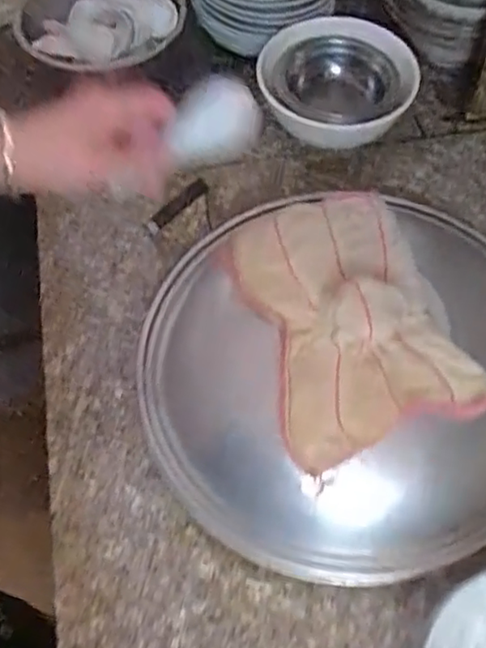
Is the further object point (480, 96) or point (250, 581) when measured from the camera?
point (480, 96)

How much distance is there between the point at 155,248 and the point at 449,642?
48.5 cm

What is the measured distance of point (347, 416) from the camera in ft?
1.586

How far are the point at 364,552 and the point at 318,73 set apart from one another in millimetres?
592

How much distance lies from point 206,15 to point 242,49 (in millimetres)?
66

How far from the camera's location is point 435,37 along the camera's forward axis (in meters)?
0.825

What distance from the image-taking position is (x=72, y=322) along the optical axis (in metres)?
0.654

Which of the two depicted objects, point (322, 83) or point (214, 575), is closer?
point (214, 575)

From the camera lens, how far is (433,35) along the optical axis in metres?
0.817

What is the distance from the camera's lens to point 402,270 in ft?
1.771

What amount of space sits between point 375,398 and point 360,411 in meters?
0.016

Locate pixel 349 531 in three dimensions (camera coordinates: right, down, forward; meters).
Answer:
(0.088, 0.171, 0.493)

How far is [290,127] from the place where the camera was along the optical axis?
74.2cm

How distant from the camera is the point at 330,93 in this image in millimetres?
826

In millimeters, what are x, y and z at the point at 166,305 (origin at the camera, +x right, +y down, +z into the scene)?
(-77, -16, 651)

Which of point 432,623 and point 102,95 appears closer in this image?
point 432,623

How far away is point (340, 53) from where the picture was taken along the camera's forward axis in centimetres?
80.8

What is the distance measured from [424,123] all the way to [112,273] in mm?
441

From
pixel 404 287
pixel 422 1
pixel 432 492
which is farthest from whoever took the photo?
pixel 422 1

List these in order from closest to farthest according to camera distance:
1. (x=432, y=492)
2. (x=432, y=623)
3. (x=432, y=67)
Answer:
1. (x=432, y=623)
2. (x=432, y=492)
3. (x=432, y=67)

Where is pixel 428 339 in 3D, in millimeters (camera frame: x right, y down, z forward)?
(153, 14, 510)

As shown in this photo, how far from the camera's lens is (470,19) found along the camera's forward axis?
76.4 cm

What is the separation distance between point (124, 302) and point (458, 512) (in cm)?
39.3
